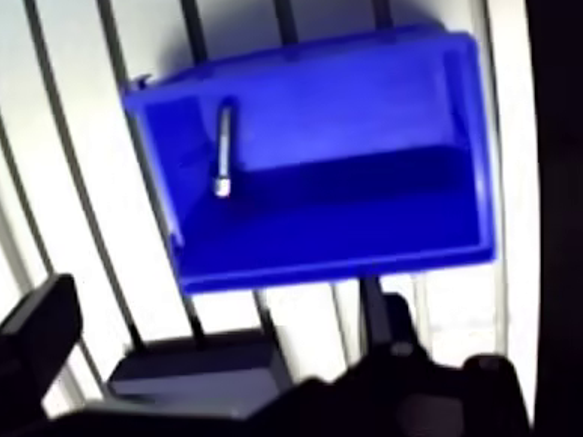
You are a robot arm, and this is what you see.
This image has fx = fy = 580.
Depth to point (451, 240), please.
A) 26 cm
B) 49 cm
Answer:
A
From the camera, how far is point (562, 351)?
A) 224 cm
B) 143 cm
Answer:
B
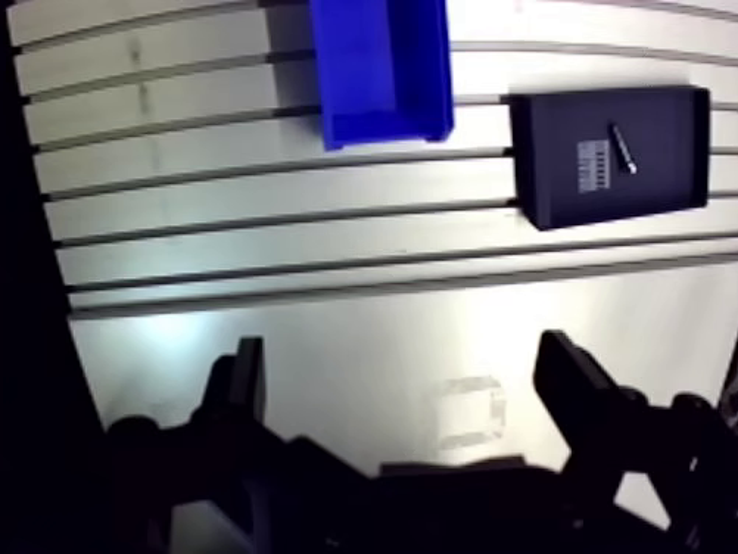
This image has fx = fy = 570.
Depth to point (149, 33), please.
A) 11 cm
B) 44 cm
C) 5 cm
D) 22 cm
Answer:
B
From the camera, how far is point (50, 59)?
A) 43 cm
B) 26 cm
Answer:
A
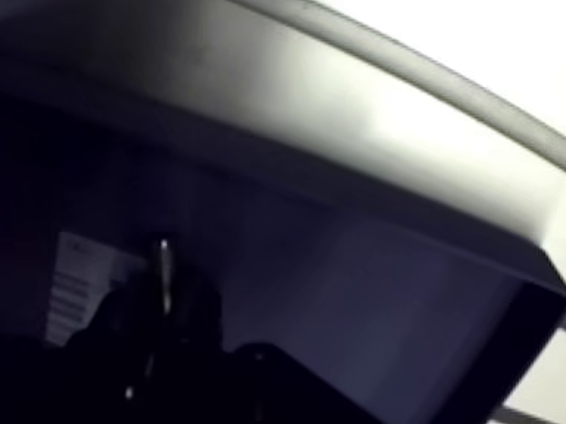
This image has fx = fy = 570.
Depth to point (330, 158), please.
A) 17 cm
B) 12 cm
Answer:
A
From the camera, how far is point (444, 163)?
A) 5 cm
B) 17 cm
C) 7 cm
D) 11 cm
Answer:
B
